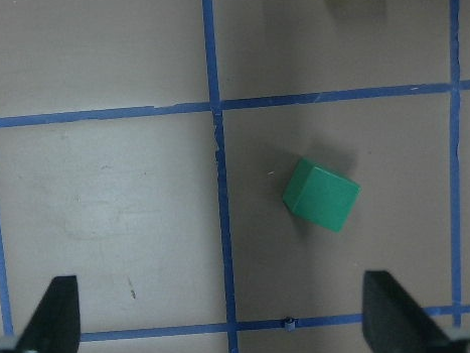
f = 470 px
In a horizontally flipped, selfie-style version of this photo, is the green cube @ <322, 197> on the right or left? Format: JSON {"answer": "left"}
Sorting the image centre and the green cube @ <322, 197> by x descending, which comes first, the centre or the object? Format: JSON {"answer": "the object"}
